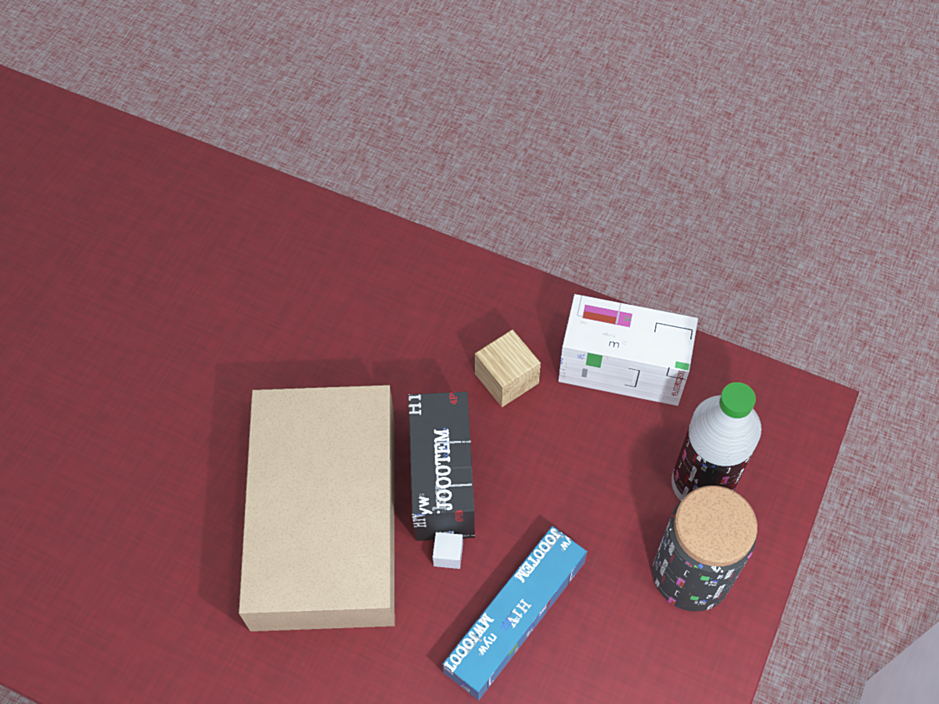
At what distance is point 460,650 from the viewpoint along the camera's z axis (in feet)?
3.671

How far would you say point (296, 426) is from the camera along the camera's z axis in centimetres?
120.2

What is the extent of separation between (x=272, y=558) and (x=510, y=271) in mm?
437

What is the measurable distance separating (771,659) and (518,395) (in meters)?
1.021

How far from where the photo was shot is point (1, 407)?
50.67 inches

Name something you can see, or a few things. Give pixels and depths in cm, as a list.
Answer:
- box [319,510]: 115.9 cm

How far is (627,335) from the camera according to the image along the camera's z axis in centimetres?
122.9

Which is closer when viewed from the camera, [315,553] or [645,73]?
[315,553]

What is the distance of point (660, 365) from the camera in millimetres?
1212

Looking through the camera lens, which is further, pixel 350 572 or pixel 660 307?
pixel 660 307

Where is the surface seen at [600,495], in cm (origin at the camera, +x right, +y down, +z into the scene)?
(13.6, 14.9, 123.1)

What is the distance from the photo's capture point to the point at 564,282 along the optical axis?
135.5cm

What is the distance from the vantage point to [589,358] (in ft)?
4.045

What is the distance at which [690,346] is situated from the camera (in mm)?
1222

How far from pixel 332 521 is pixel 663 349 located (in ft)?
1.236

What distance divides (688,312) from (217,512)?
4.504ft

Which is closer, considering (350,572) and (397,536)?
(350,572)

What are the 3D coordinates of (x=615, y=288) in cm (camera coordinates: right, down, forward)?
(29.6, -12.9, 241.1)
